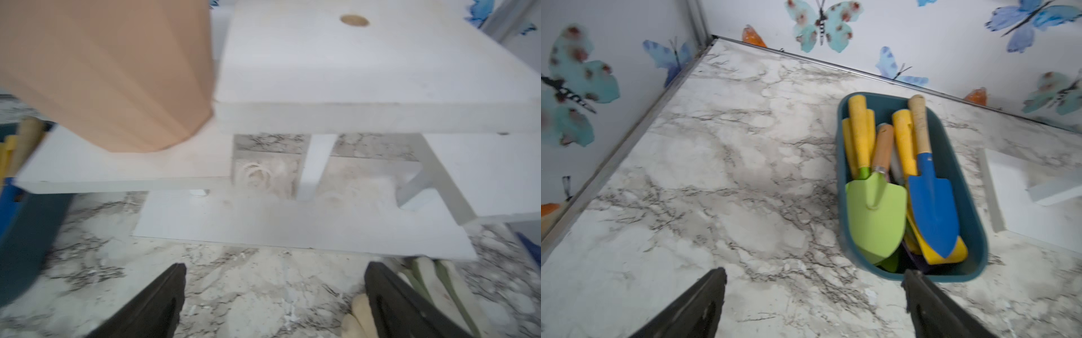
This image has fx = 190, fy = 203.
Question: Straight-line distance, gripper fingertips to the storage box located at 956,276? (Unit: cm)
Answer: 17.4 cm

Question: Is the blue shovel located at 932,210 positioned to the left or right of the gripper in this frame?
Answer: Right

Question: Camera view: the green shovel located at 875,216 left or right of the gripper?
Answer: Right

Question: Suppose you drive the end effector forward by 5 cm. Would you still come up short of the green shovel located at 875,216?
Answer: Yes

